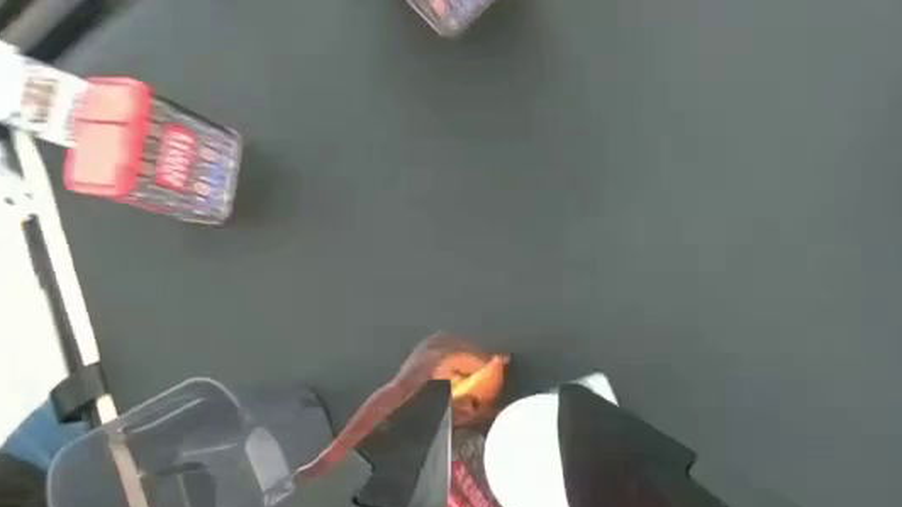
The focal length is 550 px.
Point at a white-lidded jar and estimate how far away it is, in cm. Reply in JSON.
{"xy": [0, 87], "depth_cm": 30.9}
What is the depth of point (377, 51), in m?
0.343
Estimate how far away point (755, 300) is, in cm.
26.1
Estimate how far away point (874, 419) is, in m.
0.241
